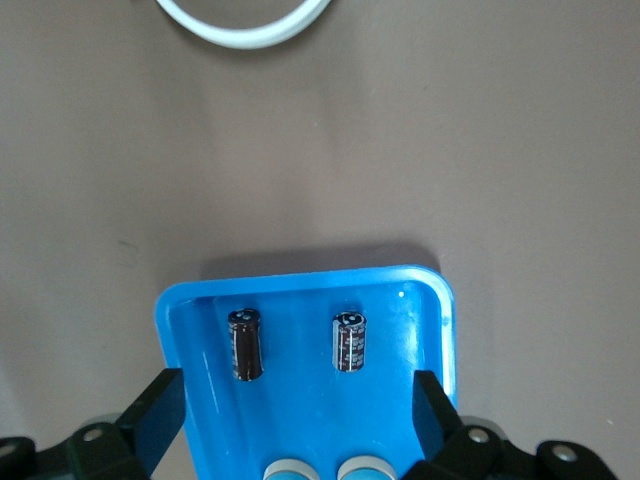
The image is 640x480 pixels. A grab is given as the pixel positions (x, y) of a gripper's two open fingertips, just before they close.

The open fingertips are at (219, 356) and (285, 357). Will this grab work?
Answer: Yes

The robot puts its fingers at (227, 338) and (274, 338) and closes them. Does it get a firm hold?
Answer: Yes

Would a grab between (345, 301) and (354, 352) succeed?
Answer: No

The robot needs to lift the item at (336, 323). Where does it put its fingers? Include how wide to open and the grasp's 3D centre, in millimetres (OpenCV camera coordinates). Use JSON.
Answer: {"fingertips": [[322, 334], [376, 336]], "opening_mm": 50, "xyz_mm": [25, 86, 362]}

